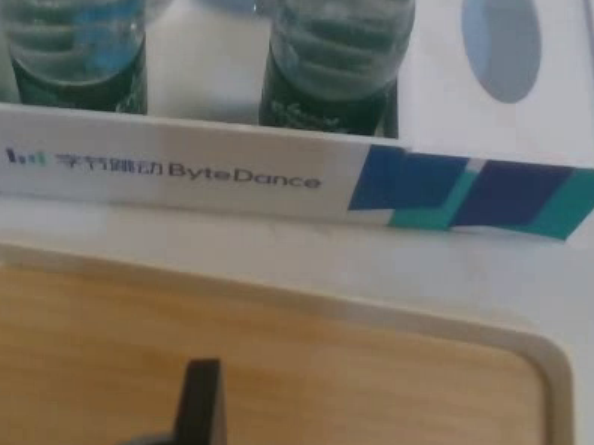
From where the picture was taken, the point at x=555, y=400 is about 44.4 centimeters away.
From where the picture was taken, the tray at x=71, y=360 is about 42.1 centimeters away.
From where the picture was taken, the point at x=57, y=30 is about 36.2 centimeters away.
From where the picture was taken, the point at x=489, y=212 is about 46.6 centimeters away.
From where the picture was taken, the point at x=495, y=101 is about 43.7 centimeters away.
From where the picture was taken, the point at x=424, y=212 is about 46.7 centimeters away.
